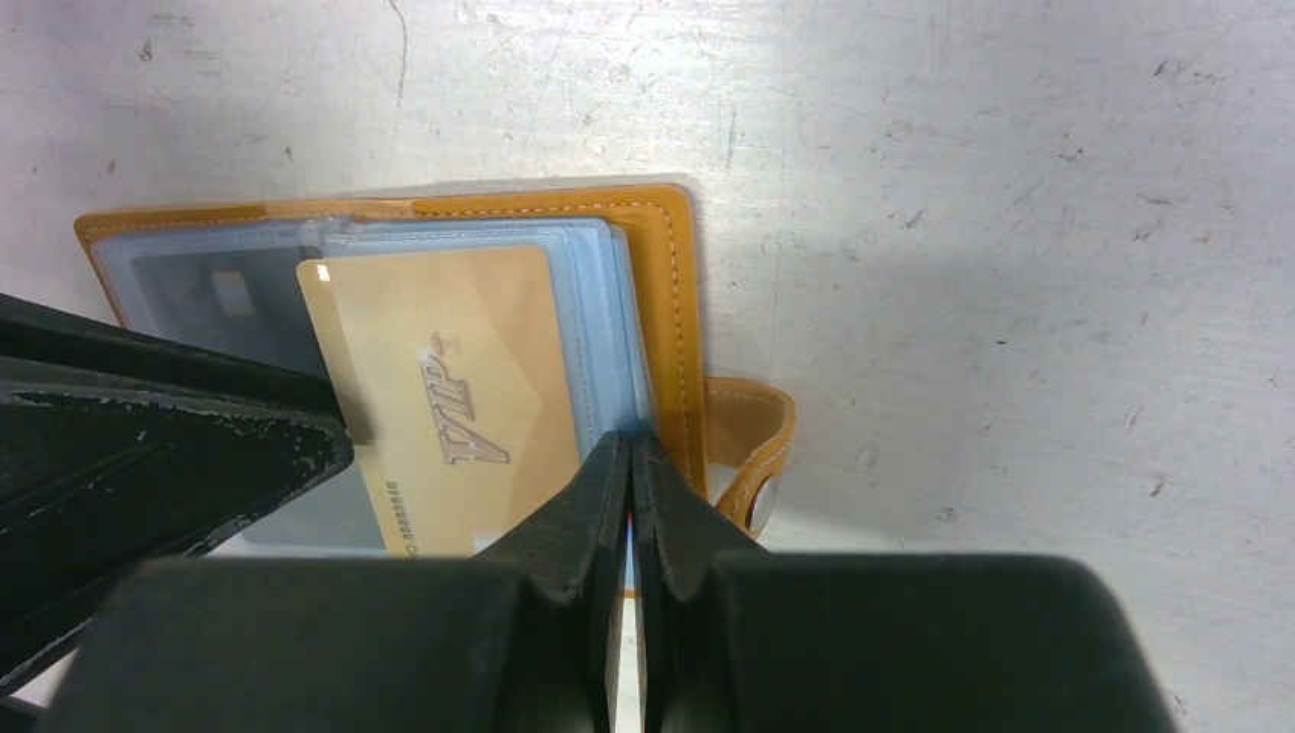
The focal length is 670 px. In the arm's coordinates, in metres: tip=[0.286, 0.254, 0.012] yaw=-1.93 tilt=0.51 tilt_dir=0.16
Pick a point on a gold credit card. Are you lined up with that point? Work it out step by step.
Gold credit card: pixel (434, 319)
Spot straight below the gripper: (636, 433)
Gap right in the picture: about -0.041 m
Gap up in the picture: about 0.029 m
Picture right, in the arm's axes = (cos(yaw), sin(yaw)) = (cos(-1.93), sin(-1.93)) = (-0.352, -0.936)
Picture up, in the arm's axes = (-sin(yaw), cos(yaw)) = (0.936, -0.352)
Move = gap right * picture right + gap up * picture up = -0.041 * (-0.352, -0.936) + 0.029 * (0.936, -0.352) = (0.042, 0.028) m
Target = tip + move = (0.286, 0.254) + (0.042, 0.028) = (0.328, 0.282) m
Distance to move = sqrt(0.042^2 + 0.028^2) = 0.050 m
Lined up (within 0.02 m)? 0.050 >= 0.02, so no
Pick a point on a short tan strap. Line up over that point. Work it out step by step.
Short tan strap: pixel (749, 408)
Spot straight below the gripper: (636, 433)
Gap right in the picture: about 0.026 m
Gap up in the picture: about 0.012 m
Picture right, in the arm's axes = (cos(yaw), sin(yaw)) = (cos(-1.93), sin(-1.93)) = (-0.352, -0.936)
Picture up, in the arm's axes = (-sin(yaw), cos(yaw)) = (0.936, -0.352)
Move = gap right * picture right + gap up * picture up = 0.026 * (-0.352, -0.936) + 0.012 * (0.936, -0.352) = (0.002, -0.029) m
Target = tip + move = (0.286, 0.254) + (0.002, -0.029) = (0.288, 0.225) m
Distance to move = sqrt(0.002^2 + (-0.029)^2) = 0.029 m
Lined up already (within 0.02 m)? 0.029 >= 0.02, so no
